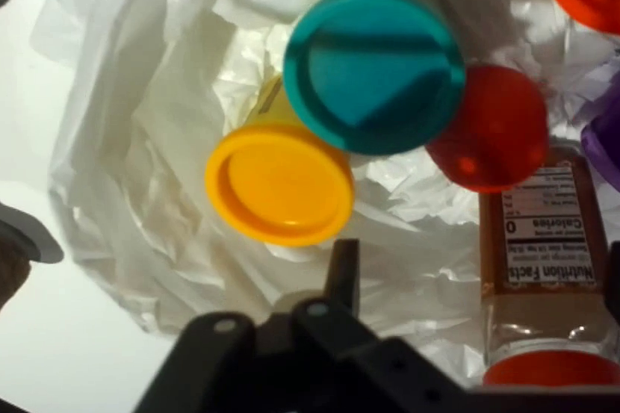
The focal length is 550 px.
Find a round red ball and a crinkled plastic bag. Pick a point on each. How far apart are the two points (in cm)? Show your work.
Round red ball: at (493, 127), depth ≈ 17.1 cm
Crinkled plastic bag: at (157, 113), depth ≈ 18.6 cm
Offset in the image plane ≈ 11.1 cm
Depth offset = 18.6 − 17.1 = 1.5 cm
Total distance = √(offset in the image plane² + depth offset²) = √(11.1² + 1.5²) = 11.2 cm
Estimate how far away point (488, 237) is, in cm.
18.7
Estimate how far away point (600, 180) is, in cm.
22.7
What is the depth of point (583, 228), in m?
0.179
